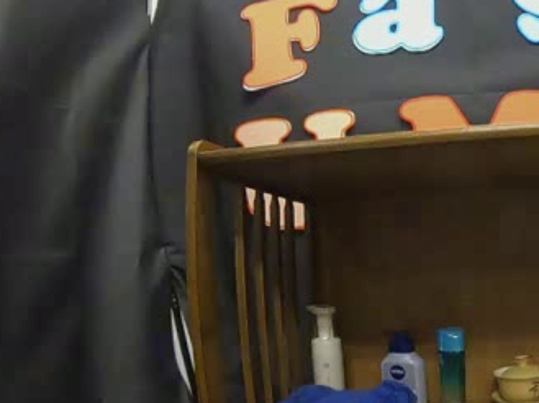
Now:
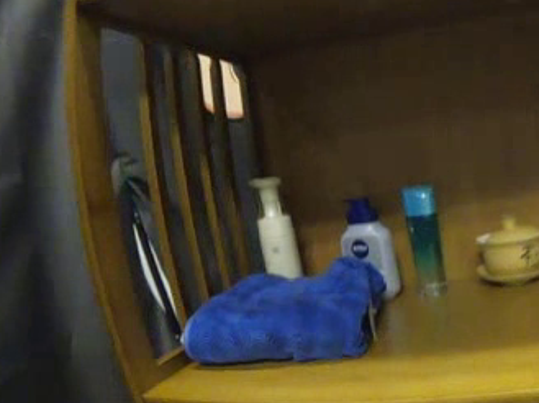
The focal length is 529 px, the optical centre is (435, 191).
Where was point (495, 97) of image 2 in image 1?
[522, 255]
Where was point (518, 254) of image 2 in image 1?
[527, 387]
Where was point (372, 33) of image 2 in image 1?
[426, 191]
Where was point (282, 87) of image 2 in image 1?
[340, 228]
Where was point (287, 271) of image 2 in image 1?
[334, 383]
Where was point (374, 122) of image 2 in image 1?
[418, 265]
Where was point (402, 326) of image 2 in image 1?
out of view
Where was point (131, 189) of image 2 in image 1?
[174, 276]
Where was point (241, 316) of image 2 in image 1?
out of view
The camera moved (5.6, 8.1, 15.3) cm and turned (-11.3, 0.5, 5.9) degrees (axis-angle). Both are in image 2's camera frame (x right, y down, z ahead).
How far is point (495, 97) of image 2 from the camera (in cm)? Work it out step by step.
In image 1: (522, 255)
Lens distortion: too large to triangulate
Depth by eye: about 70.2 cm
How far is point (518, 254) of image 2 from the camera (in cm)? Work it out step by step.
In image 1: (527, 387)
Lens distortion: too large to triangulate
Depth by eye: about 62.2 cm
